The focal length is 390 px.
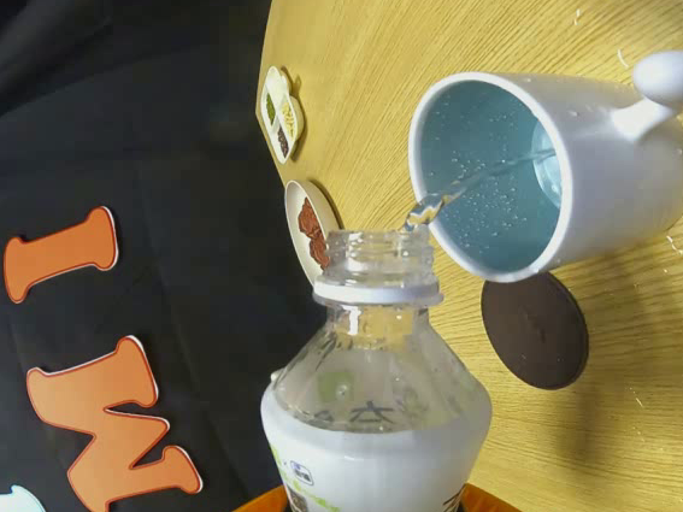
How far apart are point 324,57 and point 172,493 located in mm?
811

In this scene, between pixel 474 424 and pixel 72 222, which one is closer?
pixel 474 424

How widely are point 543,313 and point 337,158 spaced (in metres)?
0.322

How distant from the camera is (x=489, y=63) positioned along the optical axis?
0.208m

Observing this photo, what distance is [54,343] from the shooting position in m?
0.588

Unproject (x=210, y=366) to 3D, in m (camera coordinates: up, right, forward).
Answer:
(-0.213, -0.234, 0.638)

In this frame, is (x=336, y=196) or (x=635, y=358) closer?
(x=635, y=358)

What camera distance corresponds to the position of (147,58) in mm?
800

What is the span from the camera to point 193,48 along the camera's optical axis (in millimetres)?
832

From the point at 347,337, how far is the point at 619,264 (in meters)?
0.165

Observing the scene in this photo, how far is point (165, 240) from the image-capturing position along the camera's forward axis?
69.1 cm

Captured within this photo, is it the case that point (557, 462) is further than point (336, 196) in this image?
No

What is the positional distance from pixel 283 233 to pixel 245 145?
239 millimetres

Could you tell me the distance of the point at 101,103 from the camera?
74.6cm

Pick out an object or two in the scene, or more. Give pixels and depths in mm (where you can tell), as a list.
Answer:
- bottle (376, 449): 71 mm
- cup (551, 172)
- coaster (535, 329): 247 mm

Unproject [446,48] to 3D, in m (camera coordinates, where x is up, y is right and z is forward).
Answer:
(0.174, 0.068, 0.239)

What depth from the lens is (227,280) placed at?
27.22 inches

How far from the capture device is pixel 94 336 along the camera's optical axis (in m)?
0.610
